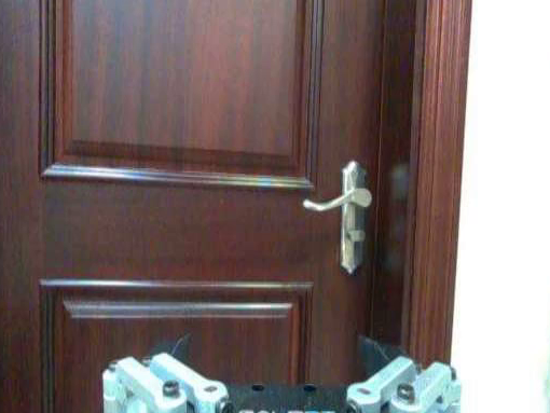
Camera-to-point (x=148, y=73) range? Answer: 57.8 centimetres
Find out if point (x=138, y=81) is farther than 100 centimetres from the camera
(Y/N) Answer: N
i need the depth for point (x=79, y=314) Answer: 56.1 centimetres
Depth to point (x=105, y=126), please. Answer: 56.6 centimetres
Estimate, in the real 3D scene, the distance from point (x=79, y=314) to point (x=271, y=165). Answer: 37.2 centimetres
